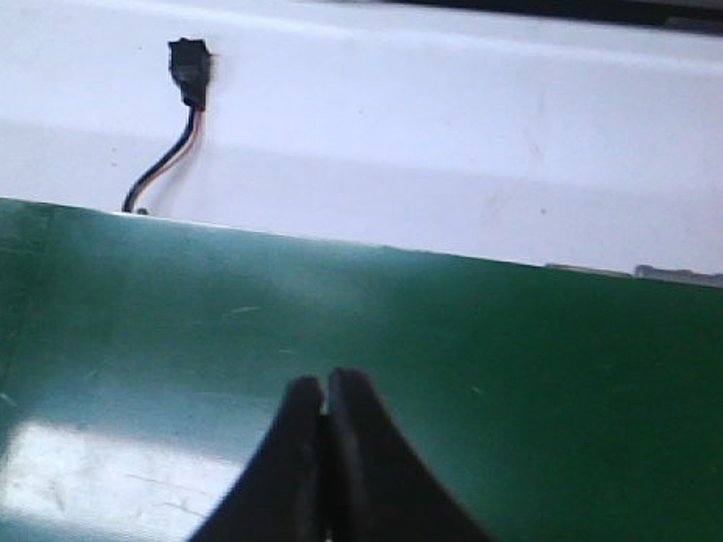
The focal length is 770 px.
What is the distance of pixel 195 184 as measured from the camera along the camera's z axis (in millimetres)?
397

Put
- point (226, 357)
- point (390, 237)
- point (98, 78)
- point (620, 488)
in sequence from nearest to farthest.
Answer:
point (620, 488) < point (226, 357) < point (390, 237) < point (98, 78)

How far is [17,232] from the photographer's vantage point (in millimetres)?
317

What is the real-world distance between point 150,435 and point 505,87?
10.01 inches

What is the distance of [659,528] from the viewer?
0.27 m

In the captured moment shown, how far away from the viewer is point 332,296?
30.4 cm

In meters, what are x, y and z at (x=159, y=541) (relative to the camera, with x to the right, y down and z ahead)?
(-0.072, 0.095, 0.277)

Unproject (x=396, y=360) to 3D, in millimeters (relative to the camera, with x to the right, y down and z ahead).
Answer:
(13, 34, 295)

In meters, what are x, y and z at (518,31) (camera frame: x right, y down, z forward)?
(0.086, -0.132, 0.422)

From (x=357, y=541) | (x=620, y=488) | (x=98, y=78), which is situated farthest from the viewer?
(x=98, y=78)

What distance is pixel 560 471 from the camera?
0.28m

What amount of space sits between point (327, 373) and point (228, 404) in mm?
39

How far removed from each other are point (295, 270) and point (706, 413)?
0.16 m

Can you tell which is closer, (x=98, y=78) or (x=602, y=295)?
(x=602, y=295)

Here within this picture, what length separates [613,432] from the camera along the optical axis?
0.930ft

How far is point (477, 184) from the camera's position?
39.1 cm

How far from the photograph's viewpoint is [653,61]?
0.41m

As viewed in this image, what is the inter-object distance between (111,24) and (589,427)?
33.9 cm

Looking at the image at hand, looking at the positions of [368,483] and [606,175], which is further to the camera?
[606,175]

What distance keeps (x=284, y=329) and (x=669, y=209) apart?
0.20 metres

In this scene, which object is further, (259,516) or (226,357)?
(226,357)

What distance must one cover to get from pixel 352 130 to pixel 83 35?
0.563 feet

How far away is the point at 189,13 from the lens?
1.431 feet
